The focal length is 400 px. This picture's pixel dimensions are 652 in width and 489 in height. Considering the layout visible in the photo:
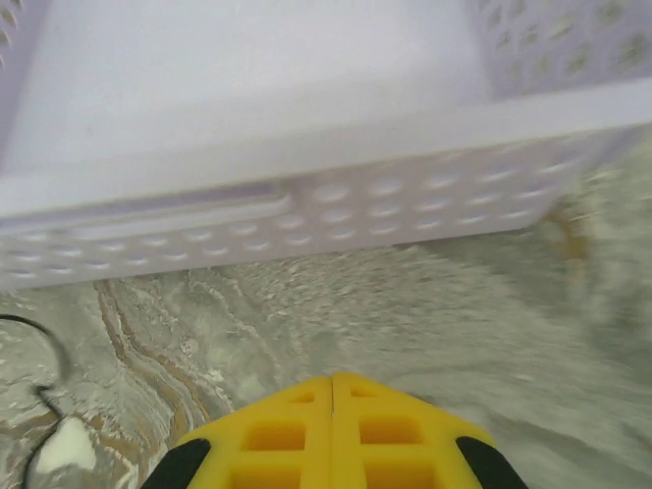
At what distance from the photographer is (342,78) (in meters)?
0.19

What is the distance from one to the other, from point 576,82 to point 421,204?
0.06 m

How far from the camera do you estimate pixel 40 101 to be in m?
0.21

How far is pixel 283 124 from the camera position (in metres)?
0.18

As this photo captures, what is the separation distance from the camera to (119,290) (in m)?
0.16

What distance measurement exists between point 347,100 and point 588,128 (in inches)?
4.98

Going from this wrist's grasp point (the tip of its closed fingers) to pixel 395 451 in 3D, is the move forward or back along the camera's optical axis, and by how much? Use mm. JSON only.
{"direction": "back", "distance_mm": 33}

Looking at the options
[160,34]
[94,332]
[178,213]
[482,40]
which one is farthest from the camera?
[160,34]

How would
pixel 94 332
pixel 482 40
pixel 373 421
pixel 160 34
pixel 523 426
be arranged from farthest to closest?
1. pixel 160 34
2. pixel 482 40
3. pixel 94 332
4. pixel 523 426
5. pixel 373 421

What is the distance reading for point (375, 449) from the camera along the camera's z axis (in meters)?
0.06

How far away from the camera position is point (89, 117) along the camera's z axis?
200mm

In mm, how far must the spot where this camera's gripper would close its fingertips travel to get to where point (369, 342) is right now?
51

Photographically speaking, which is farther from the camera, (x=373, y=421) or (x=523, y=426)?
(x=523, y=426)

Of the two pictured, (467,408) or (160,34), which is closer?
(467,408)

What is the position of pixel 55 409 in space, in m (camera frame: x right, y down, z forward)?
(-0.101, 0.061, 0.146)

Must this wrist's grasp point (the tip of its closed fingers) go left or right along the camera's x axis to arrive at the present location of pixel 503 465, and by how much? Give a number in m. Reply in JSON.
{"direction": "right", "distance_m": 0.024}

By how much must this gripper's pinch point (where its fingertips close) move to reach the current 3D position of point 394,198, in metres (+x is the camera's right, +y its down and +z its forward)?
(0.018, -0.048, 0.017)

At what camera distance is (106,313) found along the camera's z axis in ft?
0.52

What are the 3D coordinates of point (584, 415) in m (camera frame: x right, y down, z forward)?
(0.082, 0.054, 0.126)

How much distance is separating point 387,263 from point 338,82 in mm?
94

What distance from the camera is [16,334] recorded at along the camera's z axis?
6.32 inches

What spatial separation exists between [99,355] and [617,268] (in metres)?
0.20

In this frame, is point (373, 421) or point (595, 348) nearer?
point (373, 421)

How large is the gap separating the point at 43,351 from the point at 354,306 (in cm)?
12.4

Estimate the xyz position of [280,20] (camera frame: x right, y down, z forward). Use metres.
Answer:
(-0.025, -0.120, 0.211)

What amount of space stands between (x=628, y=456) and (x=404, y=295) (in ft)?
0.27

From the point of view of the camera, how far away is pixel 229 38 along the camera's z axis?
211mm
